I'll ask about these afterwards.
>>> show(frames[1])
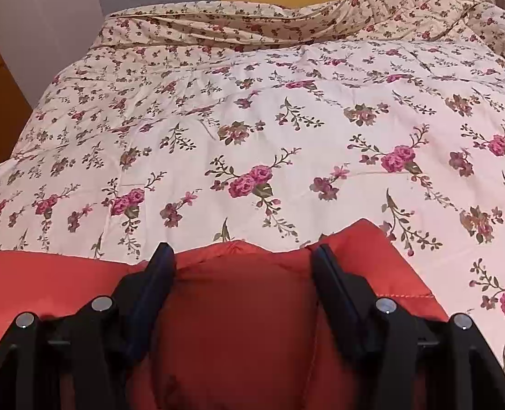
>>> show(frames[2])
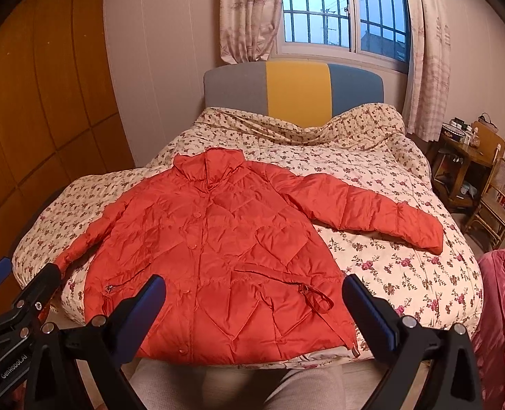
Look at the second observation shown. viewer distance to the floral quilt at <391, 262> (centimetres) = 36.7
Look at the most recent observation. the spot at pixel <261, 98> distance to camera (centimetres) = 112.6
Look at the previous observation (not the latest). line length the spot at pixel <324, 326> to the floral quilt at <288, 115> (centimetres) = 16.9
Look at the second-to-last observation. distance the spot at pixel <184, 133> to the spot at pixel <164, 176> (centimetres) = 4.6
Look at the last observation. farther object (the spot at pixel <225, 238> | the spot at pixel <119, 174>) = spot at pixel <119, 174>
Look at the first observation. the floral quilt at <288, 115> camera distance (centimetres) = 21.5
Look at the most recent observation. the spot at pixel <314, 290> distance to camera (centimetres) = 29.8
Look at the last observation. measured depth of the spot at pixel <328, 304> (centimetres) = 27.8
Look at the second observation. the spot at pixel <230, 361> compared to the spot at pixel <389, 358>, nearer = spot at pixel <389, 358>
